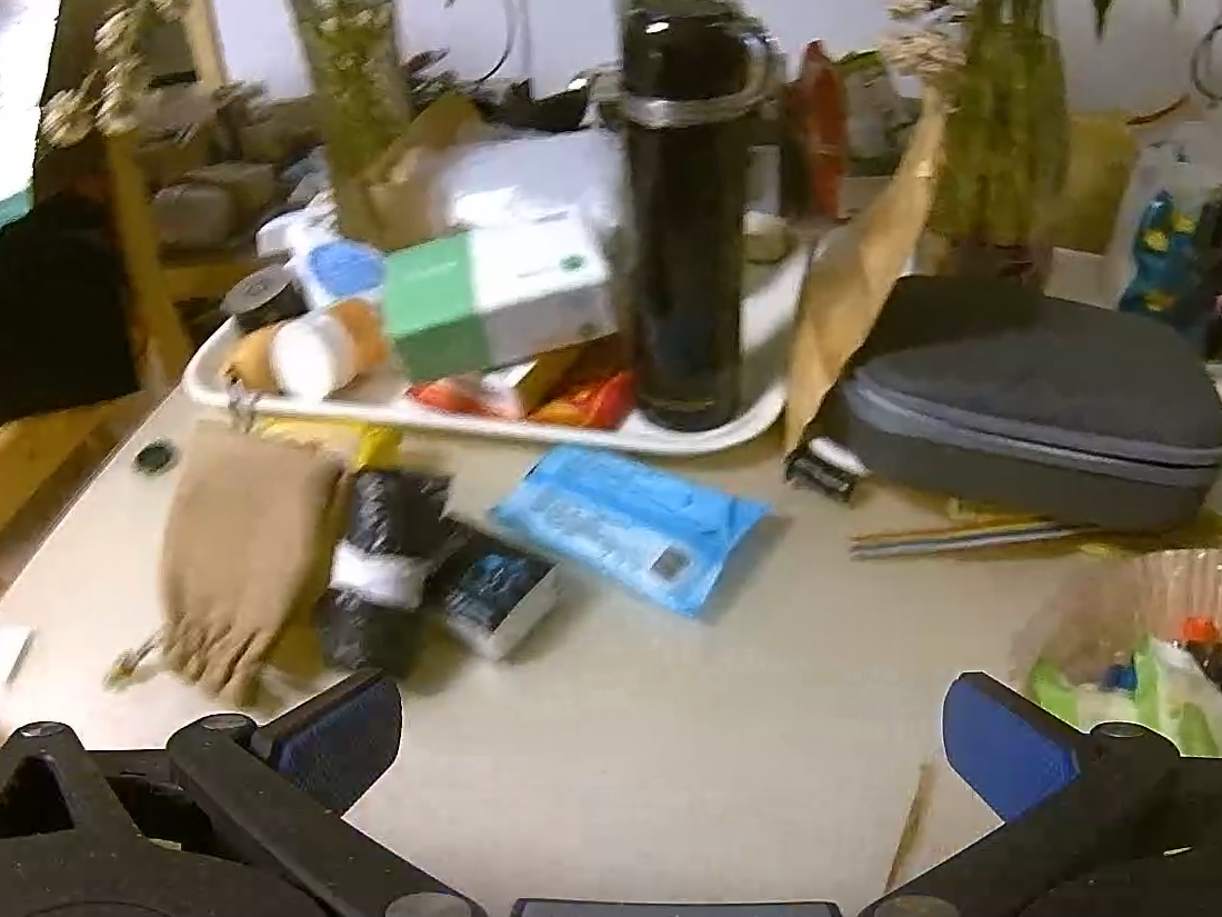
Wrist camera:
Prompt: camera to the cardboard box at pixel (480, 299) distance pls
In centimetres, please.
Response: The cardboard box at pixel (480, 299) sits about 45.1 centimetres away.

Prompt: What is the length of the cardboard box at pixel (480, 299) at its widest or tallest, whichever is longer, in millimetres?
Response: It measures roughly 131 millimetres.

